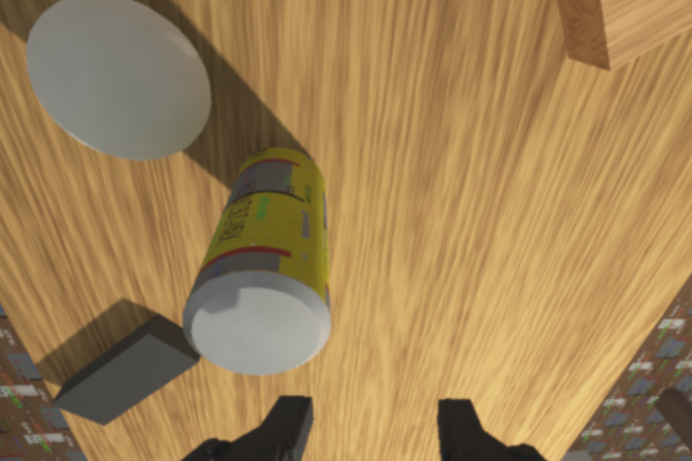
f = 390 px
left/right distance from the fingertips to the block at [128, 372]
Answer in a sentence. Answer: The arm's lateral step to align the jaws with the block at [128, 372] is 7.8 inches left.
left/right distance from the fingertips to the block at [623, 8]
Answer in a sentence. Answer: The arm's lateral step to align the jaws with the block at [623, 8] is 4.4 inches right.
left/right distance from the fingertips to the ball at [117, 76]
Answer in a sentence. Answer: The arm's lateral step to align the jaws with the ball at [117, 76] is 3.9 inches left.
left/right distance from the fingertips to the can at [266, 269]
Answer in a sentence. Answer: The arm's lateral step to align the jaws with the can at [266, 269] is 1.5 inches left.
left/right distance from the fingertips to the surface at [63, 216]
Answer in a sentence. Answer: The arm's lateral step to align the jaws with the surface at [63, 216] is 7.8 inches left.
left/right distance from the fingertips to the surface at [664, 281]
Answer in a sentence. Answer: The arm's lateral step to align the jaws with the surface at [664, 281] is 9.9 inches right.
